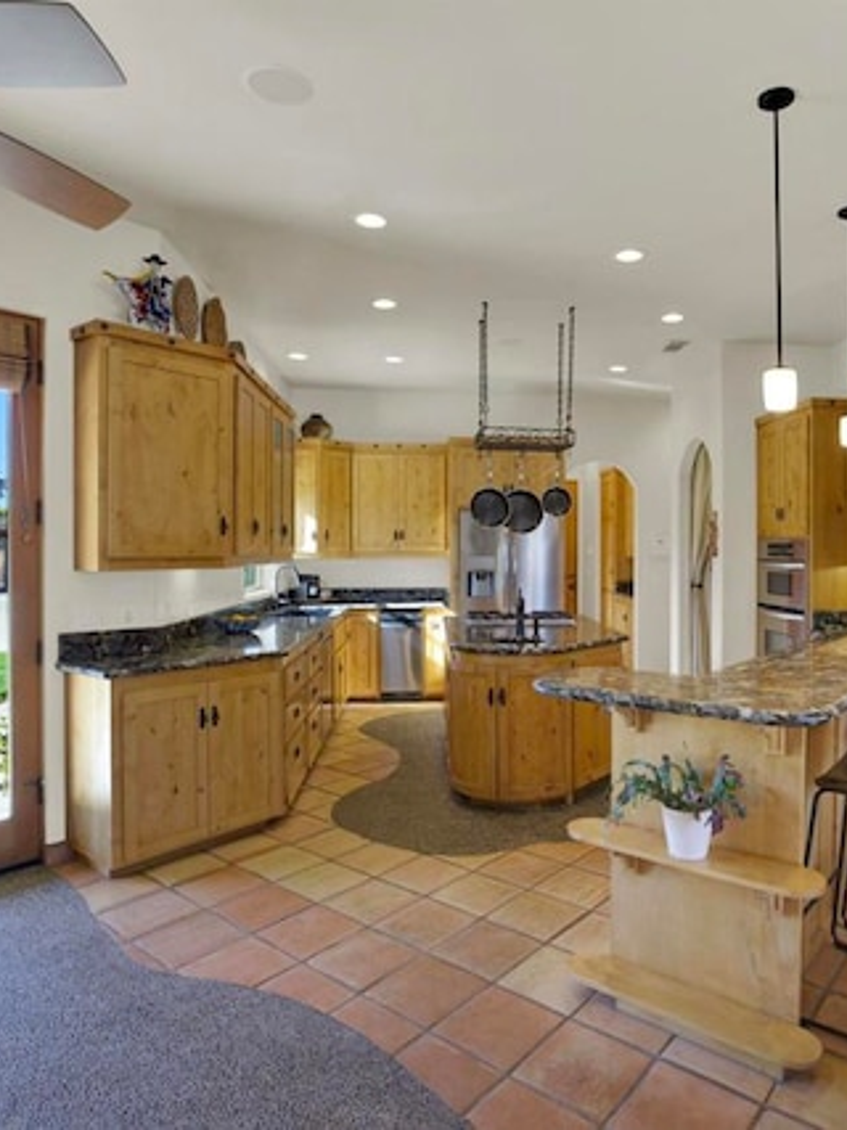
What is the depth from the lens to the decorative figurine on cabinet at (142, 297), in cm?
341.4
